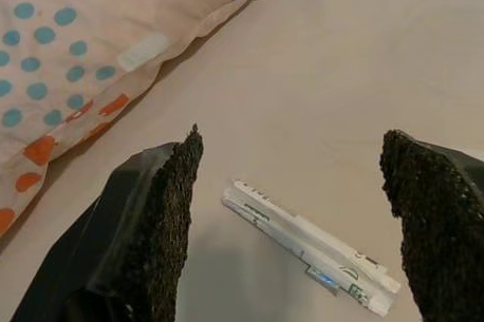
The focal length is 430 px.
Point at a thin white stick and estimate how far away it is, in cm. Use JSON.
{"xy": [312, 248], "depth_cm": 30.9}
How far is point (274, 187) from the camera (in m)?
0.346
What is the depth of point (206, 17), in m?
0.418
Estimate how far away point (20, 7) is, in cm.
33.6
